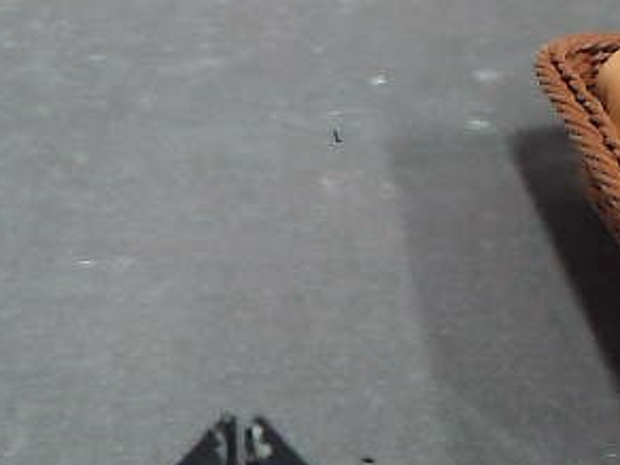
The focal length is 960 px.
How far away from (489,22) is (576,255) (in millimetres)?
301

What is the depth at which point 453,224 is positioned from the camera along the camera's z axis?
427mm

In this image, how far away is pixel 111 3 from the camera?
72.9 centimetres

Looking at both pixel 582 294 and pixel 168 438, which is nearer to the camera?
pixel 168 438

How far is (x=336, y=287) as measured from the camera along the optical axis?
384 millimetres

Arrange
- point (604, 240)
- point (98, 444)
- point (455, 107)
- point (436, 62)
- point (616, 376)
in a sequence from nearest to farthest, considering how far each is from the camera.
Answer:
1. point (98, 444)
2. point (616, 376)
3. point (604, 240)
4. point (455, 107)
5. point (436, 62)

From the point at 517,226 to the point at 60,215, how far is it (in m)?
0.203

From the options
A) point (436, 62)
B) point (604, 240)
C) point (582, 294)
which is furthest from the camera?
point (436, 62)

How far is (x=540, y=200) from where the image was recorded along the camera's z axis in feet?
1.456

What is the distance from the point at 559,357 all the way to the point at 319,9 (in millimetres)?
415

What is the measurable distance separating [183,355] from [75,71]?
312 mm

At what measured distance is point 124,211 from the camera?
43.8cm

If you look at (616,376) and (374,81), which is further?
(374,81)

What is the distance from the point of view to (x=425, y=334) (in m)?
0.358

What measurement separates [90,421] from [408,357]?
0.373 feet

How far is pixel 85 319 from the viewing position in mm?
364

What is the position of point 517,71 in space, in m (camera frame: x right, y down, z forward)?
(0.121, -0.095, 0.583)

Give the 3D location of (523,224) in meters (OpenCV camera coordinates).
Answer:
(0.092, -0.004, 0.425)

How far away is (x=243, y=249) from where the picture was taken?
1.338 ft

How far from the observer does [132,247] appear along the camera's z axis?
409 mm

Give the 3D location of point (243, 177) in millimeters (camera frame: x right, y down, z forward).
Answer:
(-32, -27, 467)

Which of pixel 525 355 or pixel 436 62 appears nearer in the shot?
pixel 525 355

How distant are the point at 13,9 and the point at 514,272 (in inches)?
19.16
